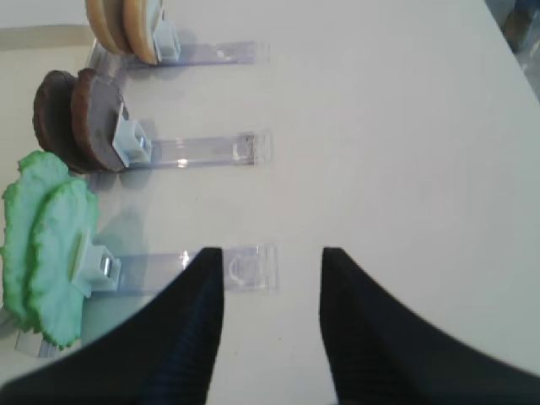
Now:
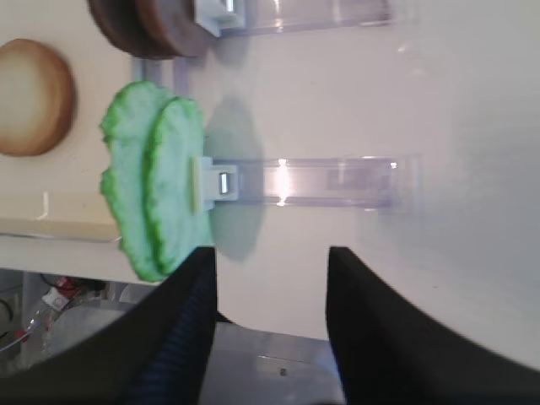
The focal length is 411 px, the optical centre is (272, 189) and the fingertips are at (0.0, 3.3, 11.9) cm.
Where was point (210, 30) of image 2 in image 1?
[121, 159]
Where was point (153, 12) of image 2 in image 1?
[83, 119]
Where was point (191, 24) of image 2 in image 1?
[109, 146]
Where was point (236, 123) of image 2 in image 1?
[128, 229]
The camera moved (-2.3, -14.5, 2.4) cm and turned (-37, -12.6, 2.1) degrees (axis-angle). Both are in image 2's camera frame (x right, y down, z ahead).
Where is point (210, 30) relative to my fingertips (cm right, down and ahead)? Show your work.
In image 1: (121, 159)
Lens distortion: small
With the camera's turn undone = (121, 159) rotated by (37, 12.6, -2.1) degrees = (184, -151)
Parallax in y = -151 - 30 = -181 px
Pixels from centre = -151 - 189 = -340 px
Depth = (focal length × move down - pixels from centre × move ahead) / parallax = (411 × (-14.5) - (-340) × 2.4) / (-181) = (-5959.5 - (-816)) / (-181) = -5143.5 / (-181) = 28.4 cm
Right of the camera = (x - centre x) × depth / focal length = (210 - 272) × 28.4 / 411 = -4.3 cm
Down from the camera = (y - centre y) × depth / focal length = (30 - 189) × 28.4 / 411 = -11.0 cm
From the fingertips = (right, down, depth) - fingertips = (-4.3, -11.0, 28.4) - (0.0, 3.3, 11.9) = (-4.3, -14.3, 16.5) cm
Would the fingertips close on that exact spot? no
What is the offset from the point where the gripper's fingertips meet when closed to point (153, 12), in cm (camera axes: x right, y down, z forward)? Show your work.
In image 1: (83, 119)
Lens distortion: small
With the camera's turn undone = (83, 119) rotated by (37, 12.6, -2.1) degrees = (126, -211)
Parallax in y = -211 - 12 = -223 px
Pixels from centre = -211 - 189 = -400 px
Depth = (focal length × move down - pixels from centre × move ahead) / parallax = (411 × (-14.5) - (-400) × 2.4) / (-223) = (-5959.5 - (-960)) / (-223) = -4999.5 / (-223) = 22.4 cm
Right of the camera = (x - centre x) × depth / focal length = (153 - 272) × 22.4 / 411 = -6.5 cm
Down from the camera = (y - centre y) × depth / focal length = (12 - 189) × 22.4 / 411 = -9.6 cm
From the fingertips = (right, down, depth) - fingertips = (-6.5, -9.6, 22.4) - (0.0, 3.3, 11.9) = (-6.5, -12.9, 10.5) cm
Would the fingertips close on that exact spot? no
